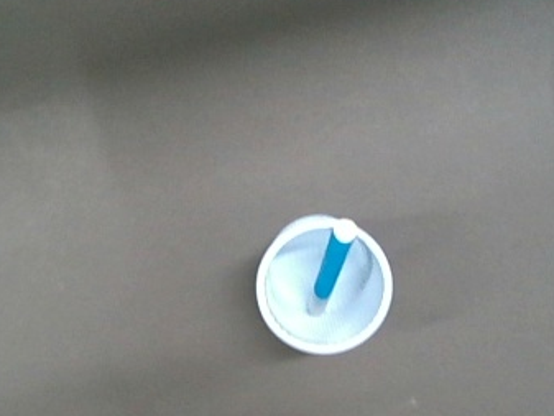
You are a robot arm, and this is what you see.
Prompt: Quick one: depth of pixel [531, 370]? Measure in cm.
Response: 52.9cm

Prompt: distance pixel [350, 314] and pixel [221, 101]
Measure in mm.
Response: 197mm

